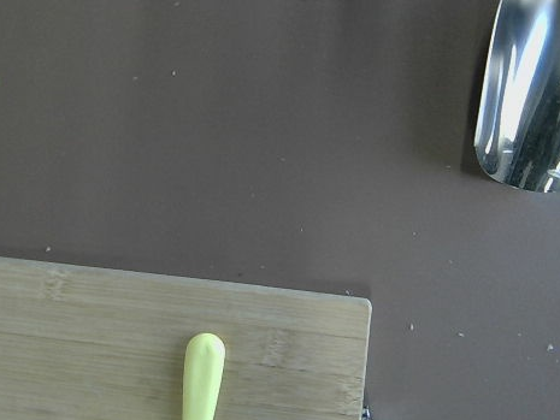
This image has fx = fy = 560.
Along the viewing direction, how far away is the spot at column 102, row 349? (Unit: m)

0.334

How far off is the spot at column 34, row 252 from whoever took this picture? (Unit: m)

0.353

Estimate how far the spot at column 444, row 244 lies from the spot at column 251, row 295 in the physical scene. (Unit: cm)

11.8

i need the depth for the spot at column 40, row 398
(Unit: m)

0.339

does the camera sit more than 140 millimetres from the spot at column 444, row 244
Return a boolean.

true

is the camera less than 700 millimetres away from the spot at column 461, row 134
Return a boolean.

true

